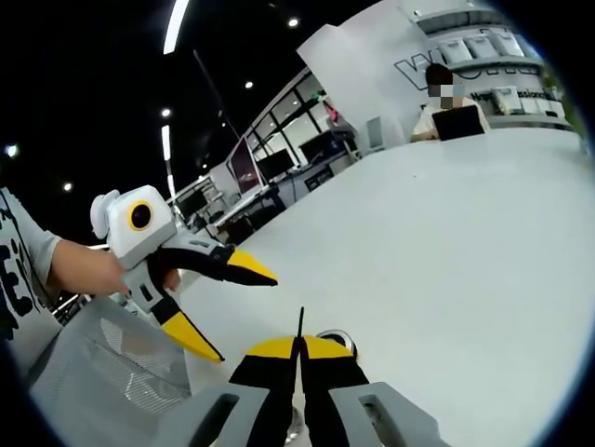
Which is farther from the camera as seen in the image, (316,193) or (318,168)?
(318,168)

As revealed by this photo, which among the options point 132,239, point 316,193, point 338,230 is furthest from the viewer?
point 316,193

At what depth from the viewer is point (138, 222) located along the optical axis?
0.14m

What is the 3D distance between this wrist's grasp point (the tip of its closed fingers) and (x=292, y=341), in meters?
0.03

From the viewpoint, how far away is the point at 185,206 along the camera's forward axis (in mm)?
3062

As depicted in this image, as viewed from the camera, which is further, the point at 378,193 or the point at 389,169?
the point at 389,169

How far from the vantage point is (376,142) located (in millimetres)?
1876

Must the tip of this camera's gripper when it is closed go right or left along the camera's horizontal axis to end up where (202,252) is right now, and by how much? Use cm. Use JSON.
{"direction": "left", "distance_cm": 9.8}

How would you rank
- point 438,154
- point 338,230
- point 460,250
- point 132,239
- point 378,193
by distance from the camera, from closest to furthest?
point 132,239 → point 460,250 → point 338,230 → point 378,193 → point 438,154

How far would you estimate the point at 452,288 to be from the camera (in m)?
0.14

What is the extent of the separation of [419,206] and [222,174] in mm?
4746

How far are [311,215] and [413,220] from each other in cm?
30.5

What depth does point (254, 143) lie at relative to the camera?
4.23 meters

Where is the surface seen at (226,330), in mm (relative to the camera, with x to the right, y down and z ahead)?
(-108, 138, 253)

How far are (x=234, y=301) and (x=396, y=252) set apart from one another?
270mm

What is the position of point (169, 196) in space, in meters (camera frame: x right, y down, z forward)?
(-3.232, -0.994, 4.058)

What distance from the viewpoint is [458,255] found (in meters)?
0.16

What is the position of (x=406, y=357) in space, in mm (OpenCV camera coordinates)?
(81, 90, 111)

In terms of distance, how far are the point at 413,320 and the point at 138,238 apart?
0.26m

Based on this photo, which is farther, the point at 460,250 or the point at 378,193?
the point at 378,193

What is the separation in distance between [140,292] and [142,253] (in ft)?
0.14

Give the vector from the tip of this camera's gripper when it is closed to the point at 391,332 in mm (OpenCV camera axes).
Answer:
(73, 19, 12)

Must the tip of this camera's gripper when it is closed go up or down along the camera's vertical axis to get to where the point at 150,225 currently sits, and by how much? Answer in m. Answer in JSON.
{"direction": "up", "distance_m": 0.072}

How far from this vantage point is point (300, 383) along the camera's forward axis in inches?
5.23

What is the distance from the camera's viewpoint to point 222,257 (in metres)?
0.17

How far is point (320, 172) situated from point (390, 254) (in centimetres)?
209.0

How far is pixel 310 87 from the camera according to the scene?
2.79 m
